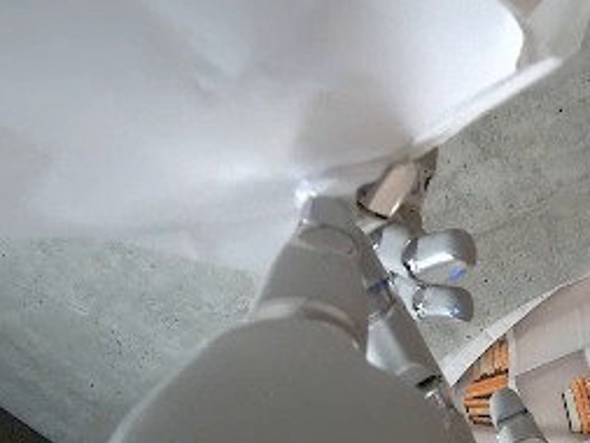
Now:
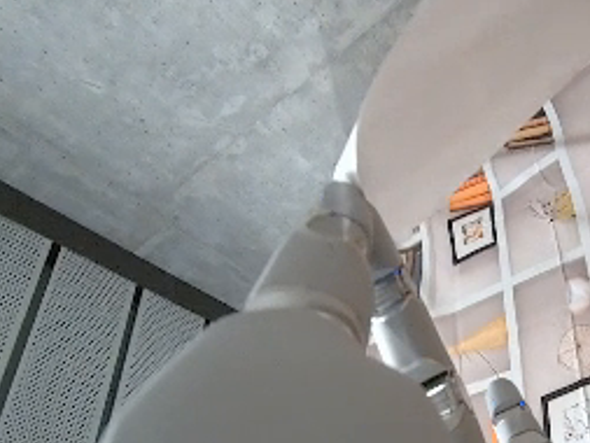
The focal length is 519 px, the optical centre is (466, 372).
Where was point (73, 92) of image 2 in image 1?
[56, 311]
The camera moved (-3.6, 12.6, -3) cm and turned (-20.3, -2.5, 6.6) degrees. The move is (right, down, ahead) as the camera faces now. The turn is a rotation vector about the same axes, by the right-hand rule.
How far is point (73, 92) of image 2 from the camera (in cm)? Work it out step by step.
Match in image 1: (56, 311)
Lens distortion: small, but non-square pixels can throw off triangulation
Depth ≈ 103.5 cm
